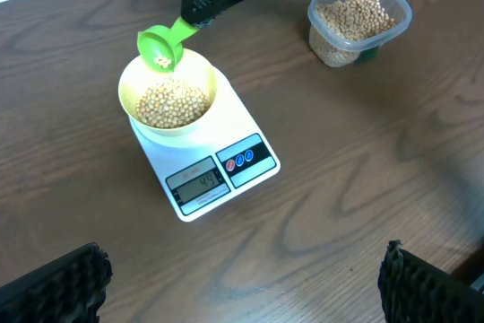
[request] What is the remaining forward travel for the fingers to reach the pale yellow bowl at x=194, y=72? No need to be exact. Tell me briefly.
[reply] 0.33 meters or so.
[request] Along the line the hand is pointing, how far ahead of the fingertips does the display at x=203, y=183 lie? No need to be exact. Tell me briefly.
[reply] Around 0.25 meters forward.
[request] What's the camera depth reading for the white scale at x=211, y=164? No need to be exact. Tell me briefly.
[reply] Somewhere near 0.38 meters.
[request] what correction lines the end effector up with the pale yellow bowl at x=194, y=72? horizontal and vertical
No need to be exact. Tell me briefly.
[reply] Approximately 0.07 meters to the left and 0.01 meters up.
[request] Horizontal alignment with the display at x=203, y=183 requires moving which way, left or right? Answer in a sentence.
[reply] I'd say left.
